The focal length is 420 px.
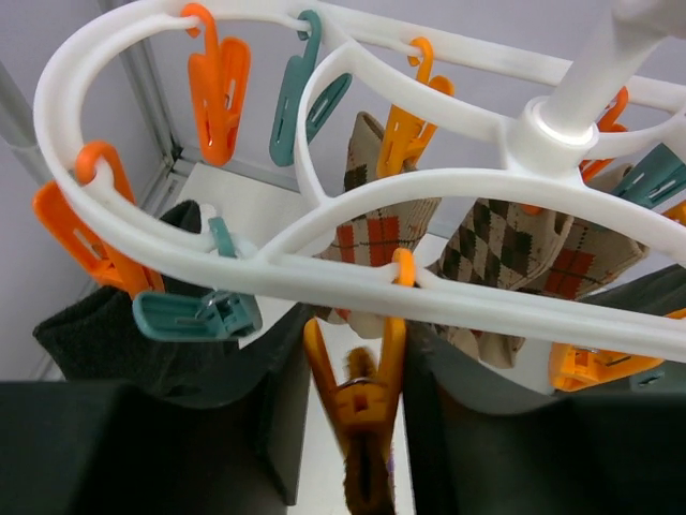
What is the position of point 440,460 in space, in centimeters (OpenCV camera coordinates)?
(1.6, 3.5, 7.3)

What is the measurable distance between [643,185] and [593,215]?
96 mm

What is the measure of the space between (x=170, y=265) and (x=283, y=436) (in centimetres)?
4.6

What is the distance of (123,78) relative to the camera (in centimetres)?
55.9

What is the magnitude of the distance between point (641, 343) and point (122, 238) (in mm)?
132

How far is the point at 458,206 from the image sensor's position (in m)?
0.67

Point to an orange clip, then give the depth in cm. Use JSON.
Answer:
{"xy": [363, 402], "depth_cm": 11.0}

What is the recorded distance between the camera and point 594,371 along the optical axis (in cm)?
15.6

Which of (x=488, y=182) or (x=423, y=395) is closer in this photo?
(x=423, y=395)

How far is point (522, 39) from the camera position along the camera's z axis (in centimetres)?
42.3

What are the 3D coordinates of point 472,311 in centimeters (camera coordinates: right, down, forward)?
(3.1, 1.3, 10.5)

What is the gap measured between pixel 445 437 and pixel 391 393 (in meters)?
0.04

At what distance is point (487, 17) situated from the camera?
413mm

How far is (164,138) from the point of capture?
2.250ft

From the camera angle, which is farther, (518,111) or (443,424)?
(518,111)

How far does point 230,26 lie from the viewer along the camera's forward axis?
1.630 feet

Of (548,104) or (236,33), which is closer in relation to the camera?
(548,104)

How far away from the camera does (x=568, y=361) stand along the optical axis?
0.16 meters
